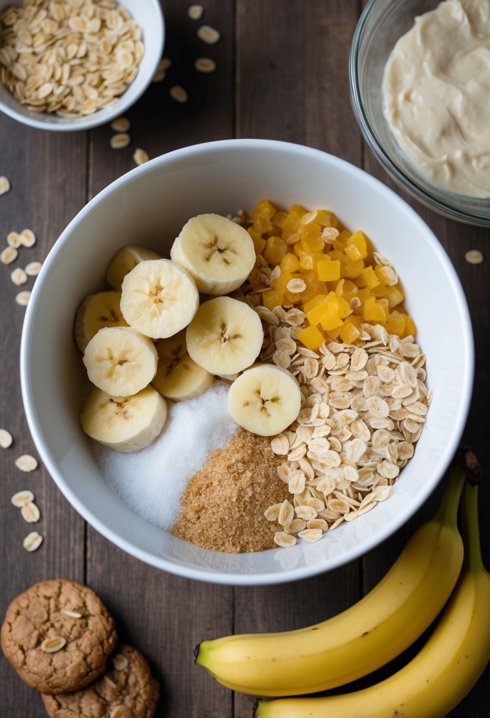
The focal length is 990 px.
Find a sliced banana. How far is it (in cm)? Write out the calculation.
Location: (124, 418)
Edges: (80, 420), (166, 417)
Span in pixels = sqrt((166 - 80)**2 + (420 - 417)**2) = 86 px
Physical span ~ 3.9 cm
Distance from the camera = focal length * physical span / span in pixels = 990 * 3.9 / 86 = 44.9 cm
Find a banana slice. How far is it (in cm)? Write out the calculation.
Location: (215, 253)
Edges: (184, 226), (245, 279)
Span in pixels = sqrt((245 - 184)**2 + (279 - 226)**2) = 81 px
Physical span ~ 3.7 cm
Distance from the camera = focal length * physical span / span in pixels = 990 * 3.7 / 81 = 45.2 cm
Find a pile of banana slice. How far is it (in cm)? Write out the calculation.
Location: (177, 339)
Edges: (113, 446), (242, 227)
Span in pixels = sqrt((242 - 113)**2 + (446 - 227)**2) = 254 px
Physical span ~ 11.6 cm
Distance from the camera = focal length * physical span / span in pixels = 990 * 11.6 / 254 = 45.2 cm
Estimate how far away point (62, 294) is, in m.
0.446
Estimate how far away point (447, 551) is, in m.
0.474
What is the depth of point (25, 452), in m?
0.517
